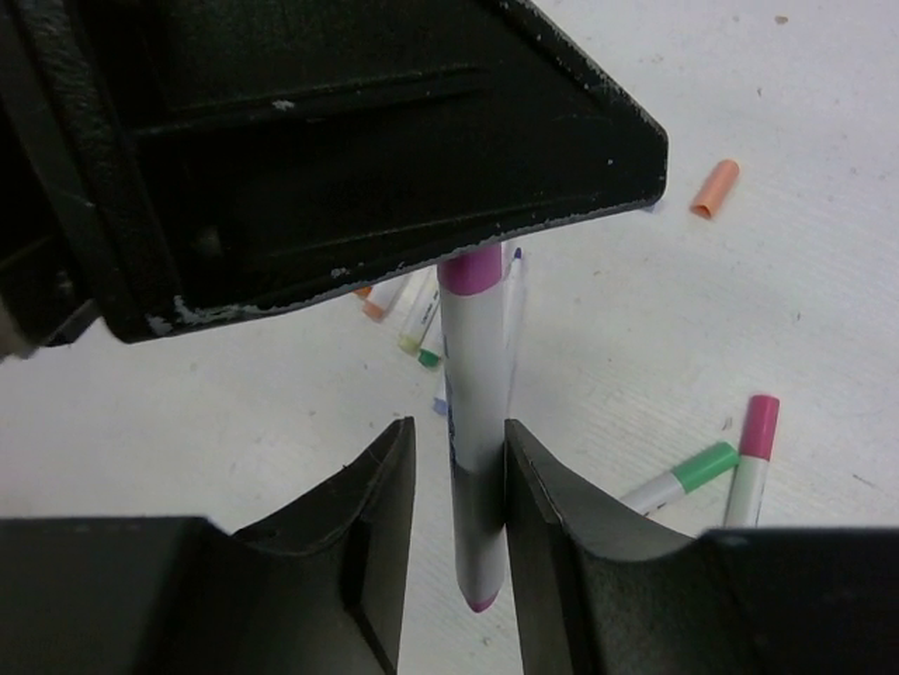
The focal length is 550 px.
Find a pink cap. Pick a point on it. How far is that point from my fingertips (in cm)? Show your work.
Where the fingertips would meet: at (455, 413), depth ≈ 14.9 cm
Pink cap: at (760, 425), depth ≈ 26.1 cm
Ahead = object depth − fingertip depth = 26.1 − 14.9 = 11.2 cm
Right of the fingertips ≈ 14.4 cm
Down from the fingertips ≈ 2.0 cm
Distance = √(ahead² + right² + down²) = √(11.2² + 14.4² + 2.0²) = 18.4 cm
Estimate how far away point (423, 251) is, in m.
0.078
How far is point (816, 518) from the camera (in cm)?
25.6
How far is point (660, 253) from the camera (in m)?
0.296
